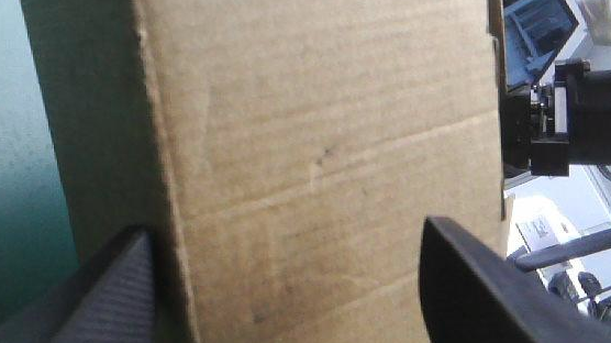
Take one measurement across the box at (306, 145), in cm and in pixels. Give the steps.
True size ≈ 13.9 cm
Opposite edges: (54, 145), (498, 145)
Apparent size = 498 − 54 = 444 px
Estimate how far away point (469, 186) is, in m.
0.161
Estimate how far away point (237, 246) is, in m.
0.118
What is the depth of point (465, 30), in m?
0.156
